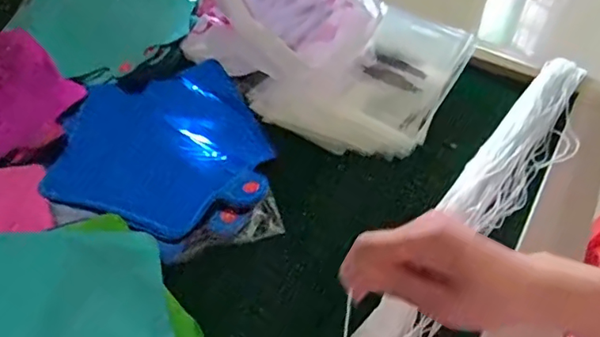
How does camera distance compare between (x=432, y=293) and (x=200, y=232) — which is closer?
(x=432, y=293)

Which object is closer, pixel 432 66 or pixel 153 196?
pixel 153 196

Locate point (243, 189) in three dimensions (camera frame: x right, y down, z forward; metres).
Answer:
(-0.056, 0.021, 0.532)

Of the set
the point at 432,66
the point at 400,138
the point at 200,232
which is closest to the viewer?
the point at 200,232

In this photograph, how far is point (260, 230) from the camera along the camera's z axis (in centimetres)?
52.8

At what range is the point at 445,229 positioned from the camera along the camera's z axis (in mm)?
311

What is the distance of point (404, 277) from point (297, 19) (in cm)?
52.9

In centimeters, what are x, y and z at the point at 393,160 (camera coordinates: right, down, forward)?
(10.1, -0.9, 59.0)

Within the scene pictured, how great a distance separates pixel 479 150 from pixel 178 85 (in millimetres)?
364

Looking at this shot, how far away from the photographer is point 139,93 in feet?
2.161

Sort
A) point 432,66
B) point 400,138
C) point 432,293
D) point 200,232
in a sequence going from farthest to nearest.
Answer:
point 432,66 → point 400,138 → point 200,232 → point 432,293

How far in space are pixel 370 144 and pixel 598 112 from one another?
0.307m

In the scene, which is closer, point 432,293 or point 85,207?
point 432,293

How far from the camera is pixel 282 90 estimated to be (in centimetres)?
62.8

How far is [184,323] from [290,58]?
1.013ft

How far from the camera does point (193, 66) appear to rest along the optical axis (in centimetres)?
67.5

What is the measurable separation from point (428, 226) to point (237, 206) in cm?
24.9

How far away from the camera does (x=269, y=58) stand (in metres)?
0.621

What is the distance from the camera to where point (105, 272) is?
19.07 inches

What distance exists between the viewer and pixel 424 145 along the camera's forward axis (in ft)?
1.922

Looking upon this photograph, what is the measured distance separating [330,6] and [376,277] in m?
0.529

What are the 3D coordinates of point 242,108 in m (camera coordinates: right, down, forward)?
(-0.068, -0.071, 0.639)

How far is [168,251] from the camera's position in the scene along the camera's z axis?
50.7 centimetres
